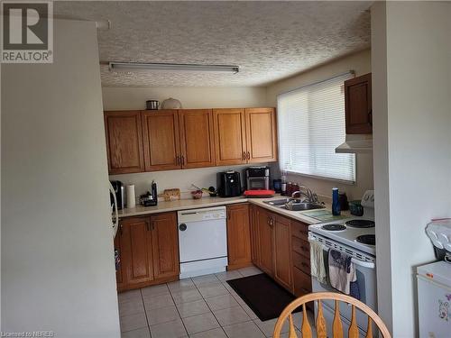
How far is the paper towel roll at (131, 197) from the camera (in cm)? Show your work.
Opposite edges: (130, 184), (131, 208)
Physical span ≈ 29.9 cm
Span in the image = √((131 - 130)² + (208 - 184)²) = 24 px
Focal length ≈ 330 px
Distance = focal length × physical span / span in the image = 330 × 29.9 / 24 = 411.1 cm
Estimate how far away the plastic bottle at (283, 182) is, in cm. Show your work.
Opposite edges: (283, 170), (283, 194)
Physical span ≈ 33.1 cm
Span in the image = 194 - 170 = 24 px
Distance = focal length × physical span / span in the image = 330 × 33.1 / 24 = 455.1 cm
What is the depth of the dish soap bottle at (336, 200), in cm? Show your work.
Opposite edges: (336, 188), (336, 215)
Physical span ≈ 26.9 cm
Span in the image = 215 - 188 = 27 px
Distance = focal length × physical span / span in the image = 330 × 26.9 / 27 = 328.8 cm
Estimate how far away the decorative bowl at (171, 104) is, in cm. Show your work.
Opposite edges: (161, 103), (181, 103)
Physical span ≈ 26.4 cm
Span in the image = 181 - 161 = 20 px
Distance = focal length × physical span / span in the image = 330 × 26.4 / 20 = 435.6 cm
